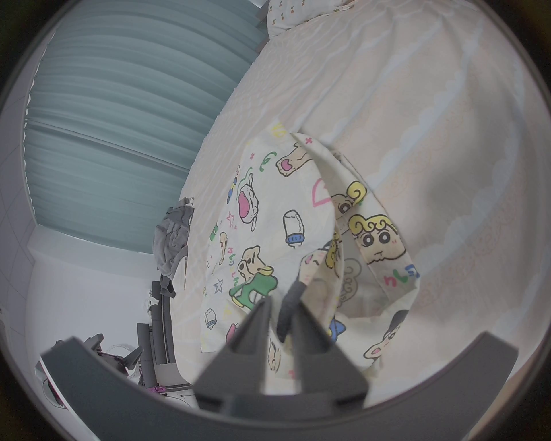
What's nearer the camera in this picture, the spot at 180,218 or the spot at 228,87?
the spot at 180,218
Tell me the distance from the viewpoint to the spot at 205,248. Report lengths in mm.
about 379 mm
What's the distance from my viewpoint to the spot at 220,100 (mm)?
about 1047 mm
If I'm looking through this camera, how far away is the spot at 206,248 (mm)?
about 367 mm
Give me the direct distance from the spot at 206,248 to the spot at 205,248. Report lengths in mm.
about 16 mm
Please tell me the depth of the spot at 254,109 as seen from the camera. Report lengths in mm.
about 347 mm
